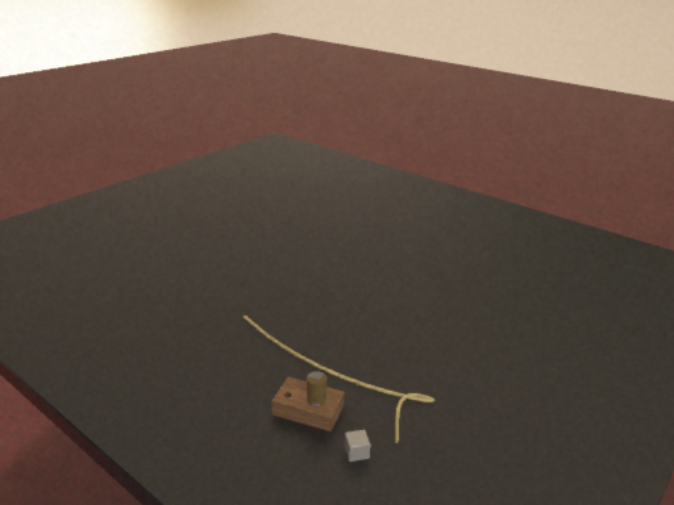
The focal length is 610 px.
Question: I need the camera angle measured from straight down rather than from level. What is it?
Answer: 61°

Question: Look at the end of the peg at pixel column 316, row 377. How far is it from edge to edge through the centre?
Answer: 2.1 cm

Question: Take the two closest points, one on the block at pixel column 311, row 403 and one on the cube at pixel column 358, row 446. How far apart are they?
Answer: 2.5 cm

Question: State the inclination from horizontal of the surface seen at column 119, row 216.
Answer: 0°

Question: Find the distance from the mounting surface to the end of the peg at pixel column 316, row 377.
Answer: 3.0 cm

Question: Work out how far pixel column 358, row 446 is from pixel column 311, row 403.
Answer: 7.5 cm

